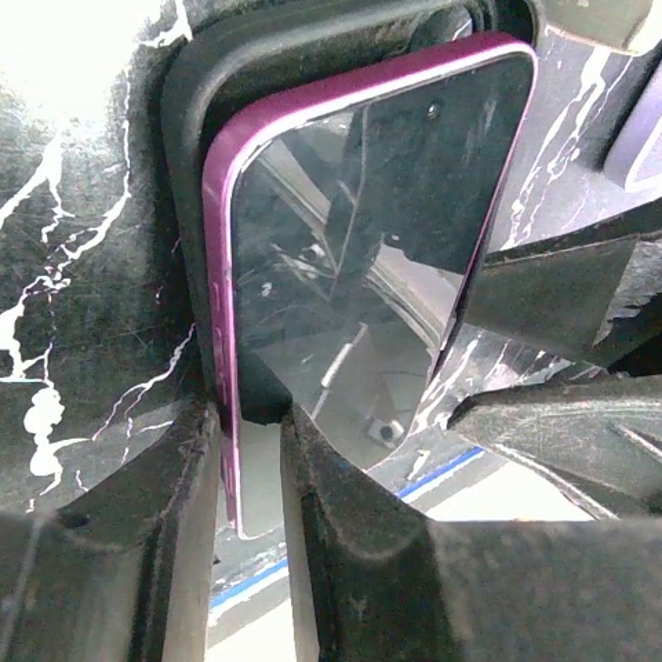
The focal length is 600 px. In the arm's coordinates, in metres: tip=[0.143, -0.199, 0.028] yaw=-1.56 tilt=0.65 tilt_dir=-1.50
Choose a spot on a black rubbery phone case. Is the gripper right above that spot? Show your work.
Black rubbery phone case: pixel (279, 47)
Where the gripper would land: (248, 407)
Gap right in the image ≈ 0.008 m
Gap up in the image ≈ 0.085 m
Image right, in the arm's axes = (cos(yaw), sin(yaw)) = (cos(-1.56), sin(-1.56)) = (0.011, -1.000)
Image up, in the arm's axes = (-sin(yaw), cos(yaw)) = (1.000, 0.011)
Move = gap right × image right + gap up × image up = 0.008 × (0.011, -1.000) + 0.085 × (1.000, 0.011) = (0.085, -0.007) m
Target = tip + move = (0.143, -0.199) + (0.085, -0.007) = (0.228, -0.206) m
Distance to move = √(0.085² + (-0.007)²) = 0.085 m
Lined up (within 0.02 m)? 0.085 ≥ 0.02, so no
